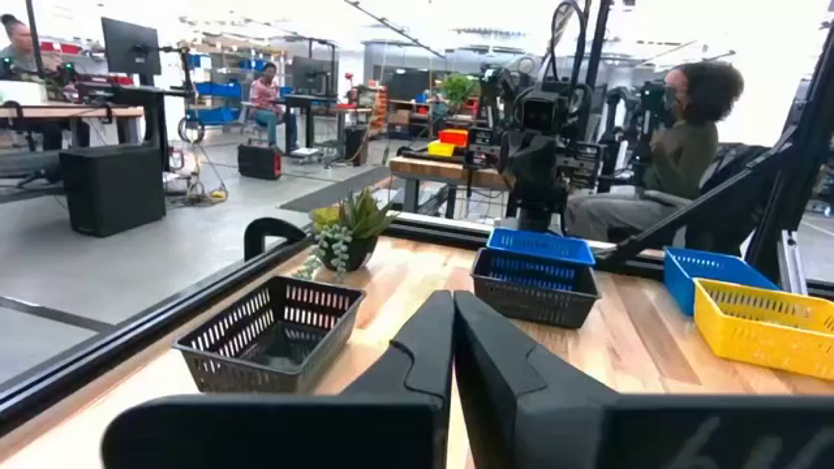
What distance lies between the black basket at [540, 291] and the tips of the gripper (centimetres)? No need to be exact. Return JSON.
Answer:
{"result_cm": 41}
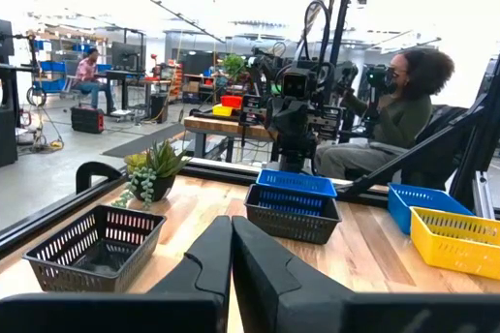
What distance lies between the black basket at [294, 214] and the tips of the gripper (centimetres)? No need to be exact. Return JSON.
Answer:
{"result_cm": 41}
